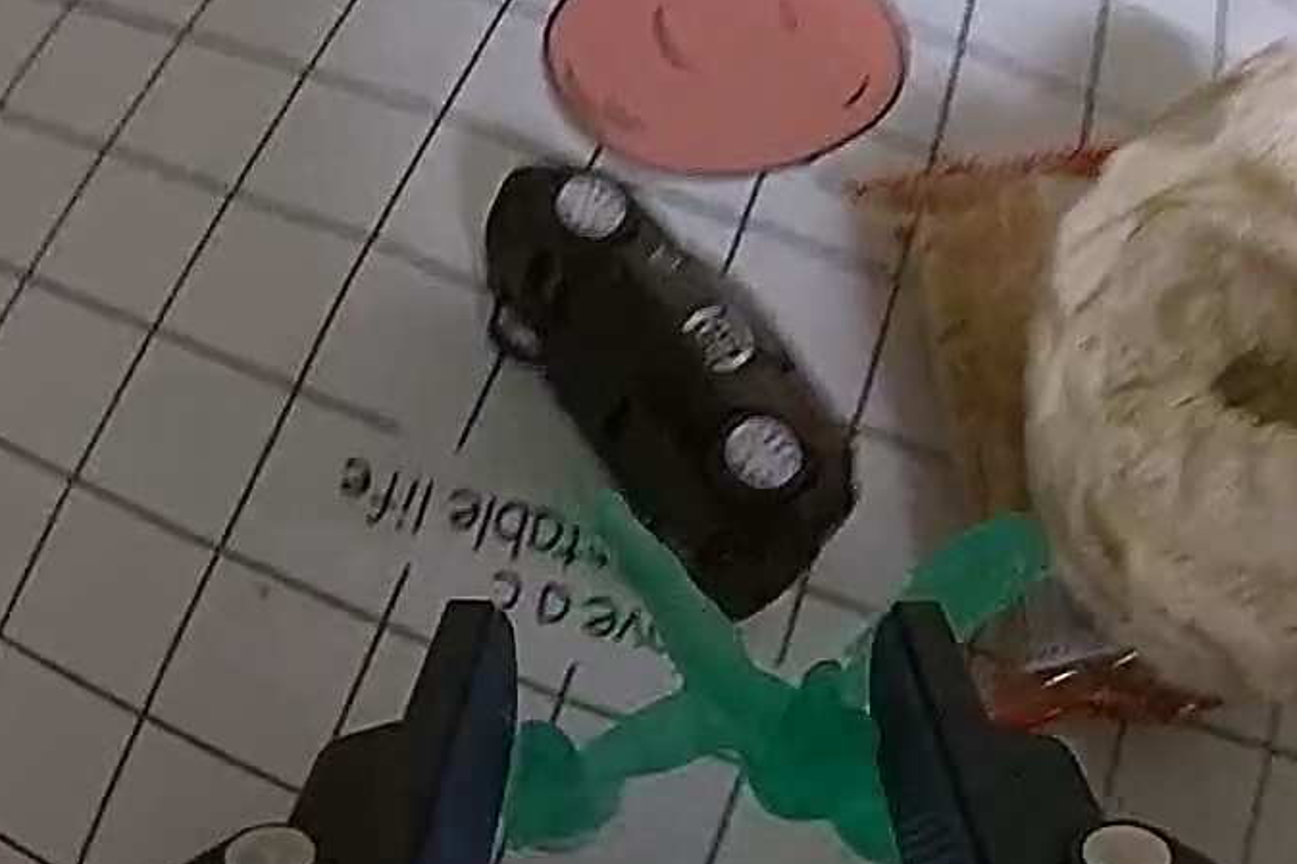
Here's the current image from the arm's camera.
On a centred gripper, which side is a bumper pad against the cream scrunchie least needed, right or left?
Left
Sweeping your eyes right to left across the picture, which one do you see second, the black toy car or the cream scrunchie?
The black toy car
